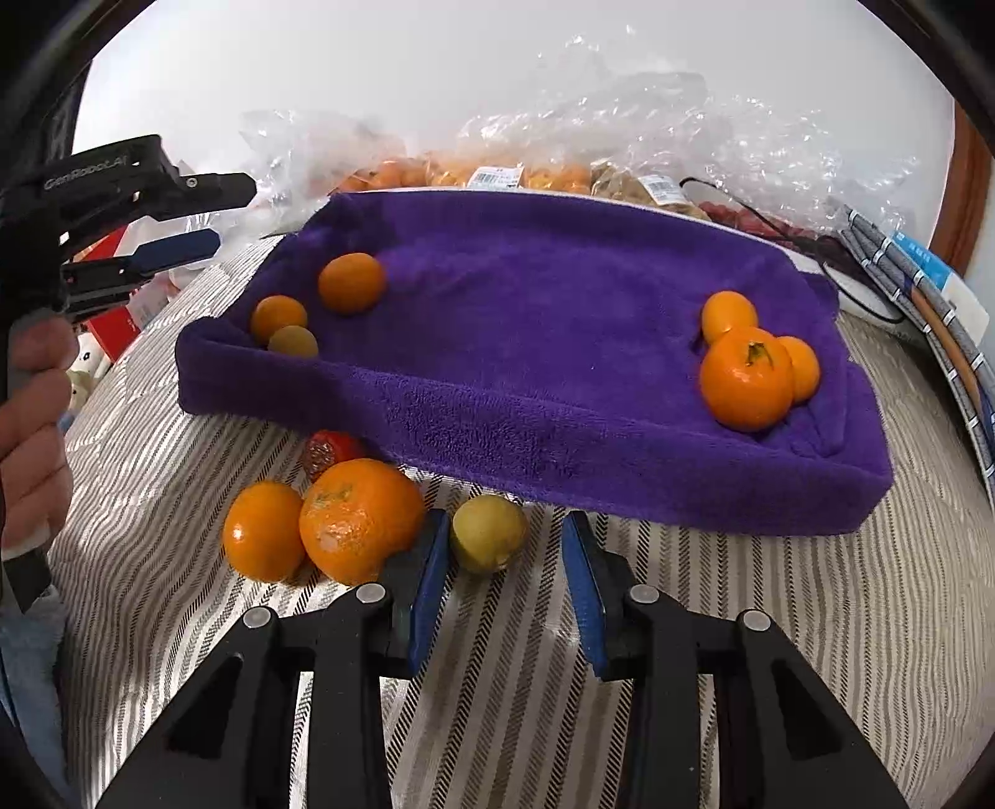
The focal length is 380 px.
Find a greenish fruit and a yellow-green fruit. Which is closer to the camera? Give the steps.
Greenish fruit: at (293, 341), depth ≈ 16.3 cm
Yellow-green fruit: at (489, 539), depth ≈ 10.5 cm
Depths: 10.5 < 16.3
Closer to the camera: yellow-green fruit
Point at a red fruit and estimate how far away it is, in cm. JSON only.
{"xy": [327, 448], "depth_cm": 12.7}
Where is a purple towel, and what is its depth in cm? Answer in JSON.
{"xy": [529, 299], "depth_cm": 20.8}
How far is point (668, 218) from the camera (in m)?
0.227
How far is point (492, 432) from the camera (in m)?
0.120
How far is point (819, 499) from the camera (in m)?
0.099
